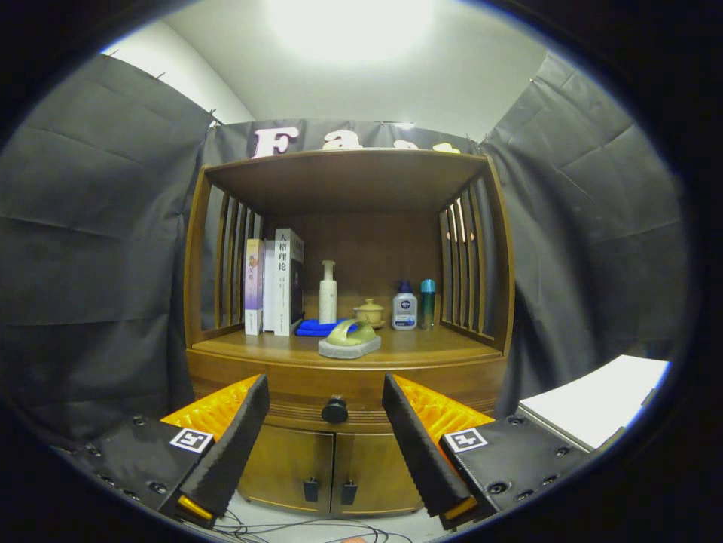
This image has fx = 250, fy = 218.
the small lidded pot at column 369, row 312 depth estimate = 58 centimeters
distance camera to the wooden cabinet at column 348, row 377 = 31 centimeters
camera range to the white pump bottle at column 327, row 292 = 57 centimeters
